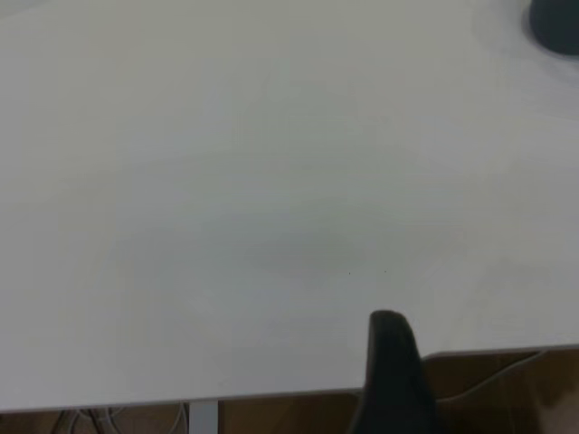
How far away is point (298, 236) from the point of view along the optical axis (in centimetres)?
49.9

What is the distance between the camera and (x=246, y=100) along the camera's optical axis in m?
0.570

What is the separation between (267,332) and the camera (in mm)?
462

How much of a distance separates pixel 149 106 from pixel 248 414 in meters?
0.891

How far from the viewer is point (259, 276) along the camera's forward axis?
48.4 cm

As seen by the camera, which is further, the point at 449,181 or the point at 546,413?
the point at 546,413

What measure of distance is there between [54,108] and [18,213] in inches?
4.85

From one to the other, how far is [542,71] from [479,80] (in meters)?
0.065

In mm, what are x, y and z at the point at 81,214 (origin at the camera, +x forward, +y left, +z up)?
(519, 199, 8)

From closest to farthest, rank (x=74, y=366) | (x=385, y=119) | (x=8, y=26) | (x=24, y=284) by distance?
(x=74, y=366)
(x=24, y=284)
(x=385, y=119)
(x=8, y=26)

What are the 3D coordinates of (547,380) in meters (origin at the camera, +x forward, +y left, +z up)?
(1.252, -0.564, -0.351)

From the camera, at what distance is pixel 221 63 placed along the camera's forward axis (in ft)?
1.949

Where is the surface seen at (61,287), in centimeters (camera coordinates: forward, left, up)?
(48.8, 20.5, -5.6)

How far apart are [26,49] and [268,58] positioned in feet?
0.876

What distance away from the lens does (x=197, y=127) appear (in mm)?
558

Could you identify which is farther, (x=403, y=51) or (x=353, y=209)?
(x=403, y=51)

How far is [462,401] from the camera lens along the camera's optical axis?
49.04 inches

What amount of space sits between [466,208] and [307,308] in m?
0.172

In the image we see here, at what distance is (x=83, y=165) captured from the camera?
0.544 meters

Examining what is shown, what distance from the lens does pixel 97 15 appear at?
632 millimetres

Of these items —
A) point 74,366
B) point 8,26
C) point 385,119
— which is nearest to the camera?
point 74,366

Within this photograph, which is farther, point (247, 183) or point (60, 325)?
point (247, 183)
